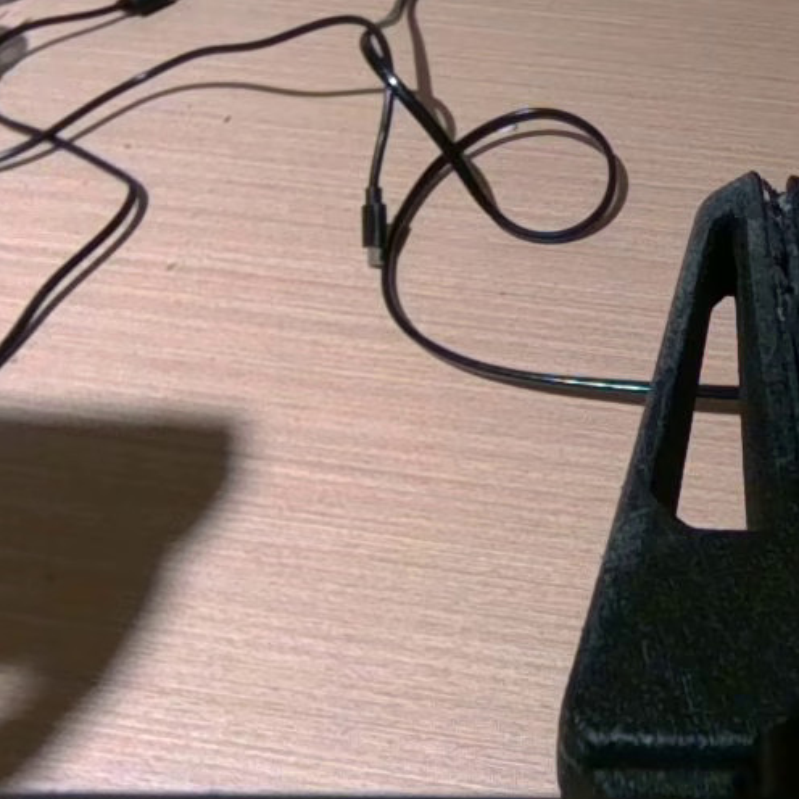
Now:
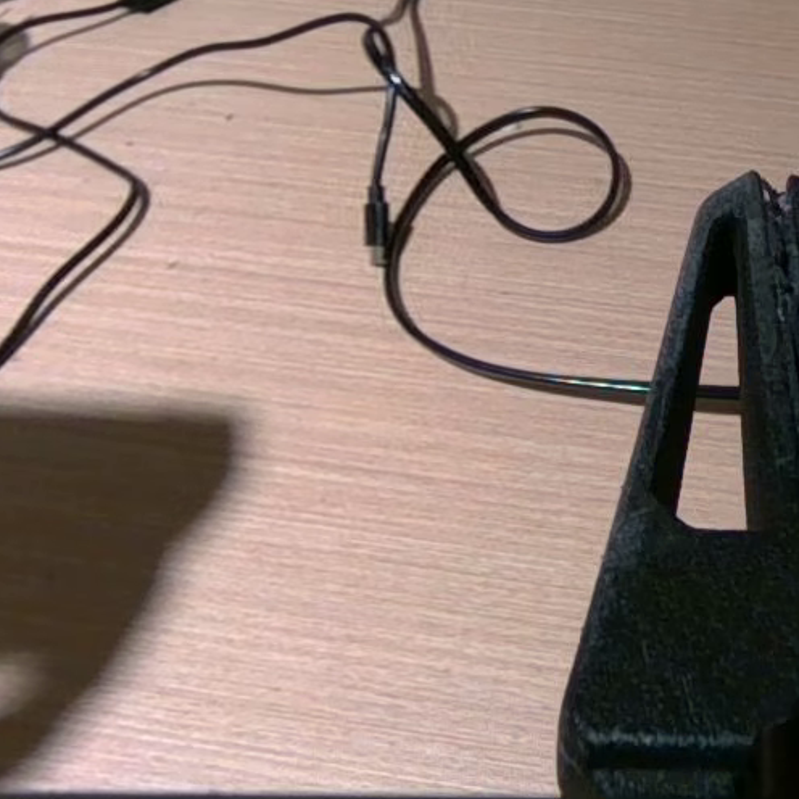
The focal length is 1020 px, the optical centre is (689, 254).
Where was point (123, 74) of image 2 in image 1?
[120, 77]
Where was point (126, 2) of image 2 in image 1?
[123, 5]
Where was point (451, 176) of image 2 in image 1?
[448, 177]
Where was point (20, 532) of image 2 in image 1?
[18, 533]
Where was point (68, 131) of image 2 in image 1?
[66, 133]
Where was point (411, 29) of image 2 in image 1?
[408, 31]
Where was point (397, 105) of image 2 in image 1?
[394, 107]
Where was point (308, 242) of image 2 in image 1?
[306, 243]
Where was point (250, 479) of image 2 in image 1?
[248, 479]
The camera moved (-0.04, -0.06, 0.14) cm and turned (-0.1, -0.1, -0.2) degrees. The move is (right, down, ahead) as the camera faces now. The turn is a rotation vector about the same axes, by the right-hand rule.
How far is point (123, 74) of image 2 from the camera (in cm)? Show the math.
Same point in image 1: (120, 77)
Lens distortion: too large to triangulate
Depth ≈ 43.5 cm
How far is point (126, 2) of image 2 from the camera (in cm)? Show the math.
Same point in image 1: (123, 5)
Lens distortion: too large to triangulate
Depth ≈ 46.4 cm
